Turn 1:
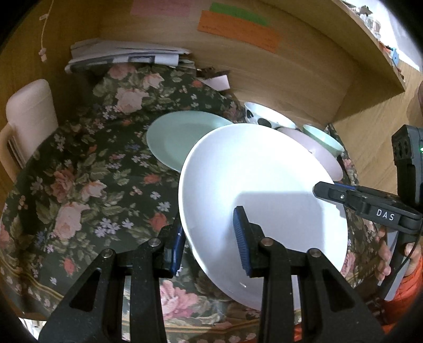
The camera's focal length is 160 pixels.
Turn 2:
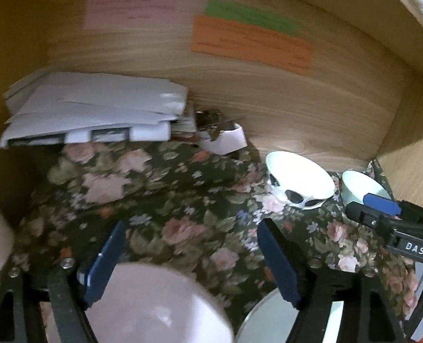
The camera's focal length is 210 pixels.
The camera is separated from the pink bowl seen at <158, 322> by 0.15 m.
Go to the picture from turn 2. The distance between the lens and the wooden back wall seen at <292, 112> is 0.36 m.
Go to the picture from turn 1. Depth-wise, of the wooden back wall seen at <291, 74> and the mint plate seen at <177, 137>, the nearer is the mint plate.
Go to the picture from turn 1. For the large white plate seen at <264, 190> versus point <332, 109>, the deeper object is point <332, 109>.
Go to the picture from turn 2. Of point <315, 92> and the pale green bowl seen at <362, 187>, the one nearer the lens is point <315, 92>.
